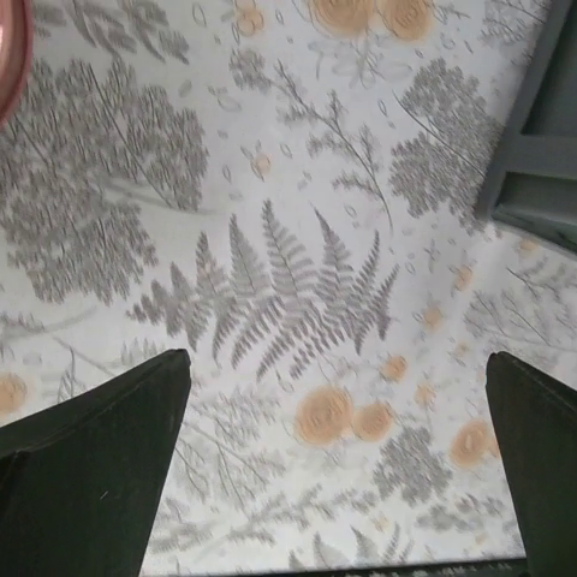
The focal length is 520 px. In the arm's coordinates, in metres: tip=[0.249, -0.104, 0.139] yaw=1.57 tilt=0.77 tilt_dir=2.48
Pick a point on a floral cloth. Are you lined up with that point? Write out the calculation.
Floral cloth: at (210, 204)
Spot straight below the gripper: (205, 264)
Offset right in the picture ≈ 0.005 m
Offset up in the picture ≈ 0.029 m
Picture right, in the arm's axes = (cos(yaw), sin(yaw)) = (cos(1.57), sin(1.57)) = (0.001, 1.000)
Picture up, in the arm's axes = (-sin(yaw), cos(yaw)) = (-1.000, 0.001)
Move = offset right * picture right + offset up * picture up = 0.005 * (0.001, 1.000) + 0.029 * (-1.000, 0.001) = (-0.029, 0.005) m
New position = tip + move = (0.249, -0.104) + (-0.029, 0.005) = (0.220, -0.099) m
Length of the move = sqrt((-0.029)^2 + 0.005^2) = 0.029 m
Lined up (within 0.02 m)? 0.029 >= 0.02, so no
